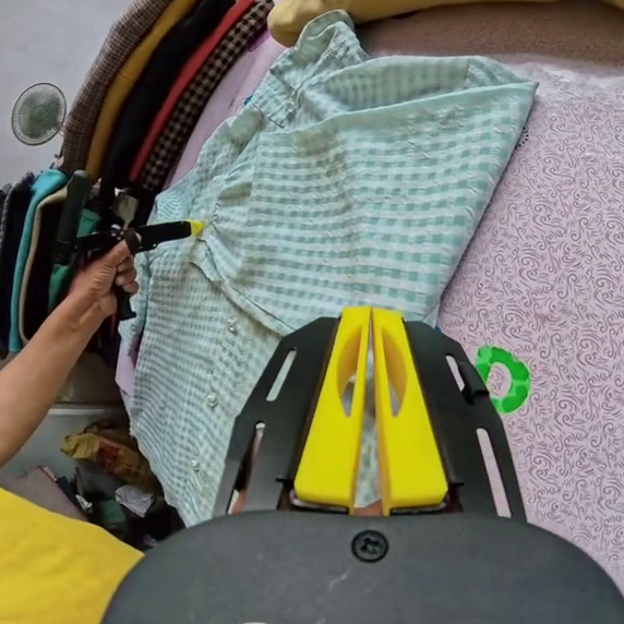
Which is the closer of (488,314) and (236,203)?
(488,314)

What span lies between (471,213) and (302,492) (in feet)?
0.738

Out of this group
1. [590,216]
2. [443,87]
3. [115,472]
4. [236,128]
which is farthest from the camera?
[115,472]

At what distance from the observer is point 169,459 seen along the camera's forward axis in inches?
21.42

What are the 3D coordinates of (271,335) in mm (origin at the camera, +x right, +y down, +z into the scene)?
(-50, 28, 371)

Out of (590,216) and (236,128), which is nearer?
(590,216)

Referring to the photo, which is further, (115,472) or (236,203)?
(115,472)

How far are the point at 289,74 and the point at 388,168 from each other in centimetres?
30.9

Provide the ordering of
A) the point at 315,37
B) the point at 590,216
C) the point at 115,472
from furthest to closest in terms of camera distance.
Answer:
the point at 115,472
the point at 315,37
the point at 590,216

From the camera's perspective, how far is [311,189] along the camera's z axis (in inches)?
13.71

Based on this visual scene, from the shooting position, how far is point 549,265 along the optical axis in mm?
178

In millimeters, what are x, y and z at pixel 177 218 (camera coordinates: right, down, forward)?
(-317, -212, 661)

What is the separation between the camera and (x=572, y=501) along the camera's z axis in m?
0.137

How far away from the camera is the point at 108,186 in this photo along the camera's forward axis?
2.578ft

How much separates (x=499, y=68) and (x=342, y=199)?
0.686 feet

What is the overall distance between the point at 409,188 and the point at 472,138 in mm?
73

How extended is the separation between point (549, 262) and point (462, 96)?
0.169 meters

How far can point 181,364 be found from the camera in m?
0.543

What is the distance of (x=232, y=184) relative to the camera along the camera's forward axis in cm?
47.4

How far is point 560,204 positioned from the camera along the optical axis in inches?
6.81

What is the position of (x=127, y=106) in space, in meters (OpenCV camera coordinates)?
(-0.534, -0.552, 0.655)

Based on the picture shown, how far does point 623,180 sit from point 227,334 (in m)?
0.485

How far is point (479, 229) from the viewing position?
0.716 feet
